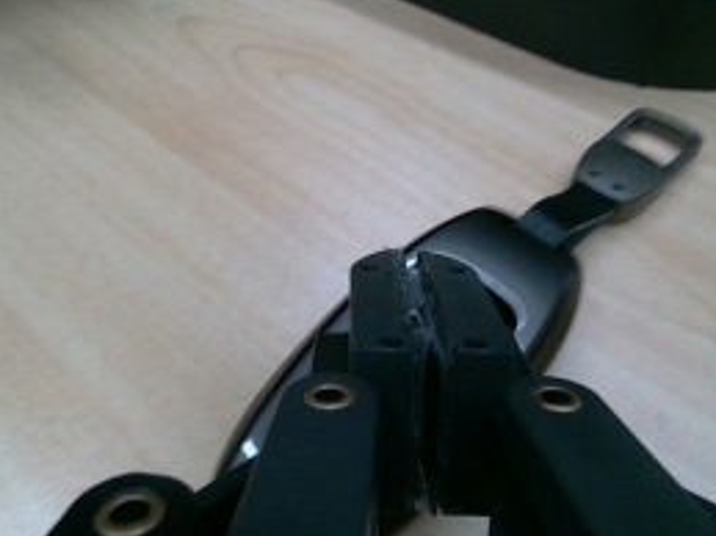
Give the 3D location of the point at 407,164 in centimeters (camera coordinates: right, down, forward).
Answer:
(1.4, -2.9, 16.8)

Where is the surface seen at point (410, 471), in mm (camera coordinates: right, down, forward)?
(7, 27, 79)

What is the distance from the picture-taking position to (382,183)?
164 millimetres

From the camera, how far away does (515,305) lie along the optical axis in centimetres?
10.6

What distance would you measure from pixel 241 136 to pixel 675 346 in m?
0.127

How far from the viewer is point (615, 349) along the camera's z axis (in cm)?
13.2

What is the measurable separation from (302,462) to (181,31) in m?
0.191

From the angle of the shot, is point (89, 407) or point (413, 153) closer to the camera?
point (89, 407)

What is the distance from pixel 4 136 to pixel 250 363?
115mm

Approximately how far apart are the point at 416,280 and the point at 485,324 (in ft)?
0.068

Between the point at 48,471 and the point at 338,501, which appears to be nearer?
the point at 338,501

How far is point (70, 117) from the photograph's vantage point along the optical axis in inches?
7.34

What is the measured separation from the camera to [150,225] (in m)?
0.158

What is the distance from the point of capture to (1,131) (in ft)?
0.602

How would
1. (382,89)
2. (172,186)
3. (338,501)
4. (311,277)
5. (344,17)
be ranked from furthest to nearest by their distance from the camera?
1. (344,17)
2. (382,89)
3. (172,186)
4. (311,277)
5. (338,501)

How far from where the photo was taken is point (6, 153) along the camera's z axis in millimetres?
178

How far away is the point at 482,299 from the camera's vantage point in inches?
3.47

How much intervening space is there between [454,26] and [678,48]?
71 millimetres

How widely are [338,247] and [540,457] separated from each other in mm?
96

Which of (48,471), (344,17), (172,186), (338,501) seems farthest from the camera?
(344,17)

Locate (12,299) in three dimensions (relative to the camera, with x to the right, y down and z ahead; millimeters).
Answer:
(-84, 8, 146)

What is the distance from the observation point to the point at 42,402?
12.9cm

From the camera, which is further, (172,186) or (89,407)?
(172,186)
